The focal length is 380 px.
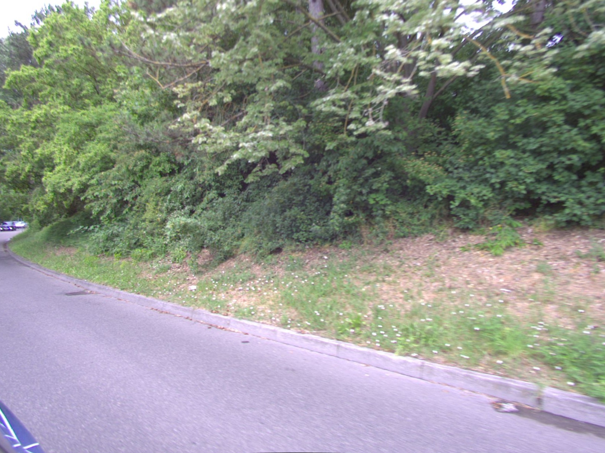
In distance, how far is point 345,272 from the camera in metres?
6.43

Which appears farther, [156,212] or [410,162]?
[156,212]

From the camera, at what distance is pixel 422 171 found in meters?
6.75

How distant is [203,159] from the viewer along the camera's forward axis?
10.4 metres

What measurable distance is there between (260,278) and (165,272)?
3.11 m

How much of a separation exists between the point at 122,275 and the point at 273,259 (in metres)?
3.82

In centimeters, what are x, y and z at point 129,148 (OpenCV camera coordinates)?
(-577, -252, 1253)

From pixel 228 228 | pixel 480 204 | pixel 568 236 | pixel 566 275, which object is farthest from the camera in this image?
pixel 228 228

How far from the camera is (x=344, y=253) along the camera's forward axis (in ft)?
23.3

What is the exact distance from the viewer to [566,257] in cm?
505

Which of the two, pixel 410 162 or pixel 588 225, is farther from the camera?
pixel 410 162

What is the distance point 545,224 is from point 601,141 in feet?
4.39

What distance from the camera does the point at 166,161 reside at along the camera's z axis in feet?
39.7

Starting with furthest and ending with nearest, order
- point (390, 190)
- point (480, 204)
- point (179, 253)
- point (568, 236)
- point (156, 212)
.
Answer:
point (156, 212)
point (179, 253)
point (390, 190)
point (480, 204)
point (568, 236)

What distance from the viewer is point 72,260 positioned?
1343 cm

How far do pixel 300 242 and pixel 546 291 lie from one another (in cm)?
435

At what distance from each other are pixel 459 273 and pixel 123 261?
10194 mm

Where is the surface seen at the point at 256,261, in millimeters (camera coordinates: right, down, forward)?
(-990, 716, 8006)

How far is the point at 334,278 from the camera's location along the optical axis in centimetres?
628

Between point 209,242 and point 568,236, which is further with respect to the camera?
point 209,242

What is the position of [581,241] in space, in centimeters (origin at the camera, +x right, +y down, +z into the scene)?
(390, 20, 530)

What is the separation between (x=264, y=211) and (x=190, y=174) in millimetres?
3343

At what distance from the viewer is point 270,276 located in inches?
276
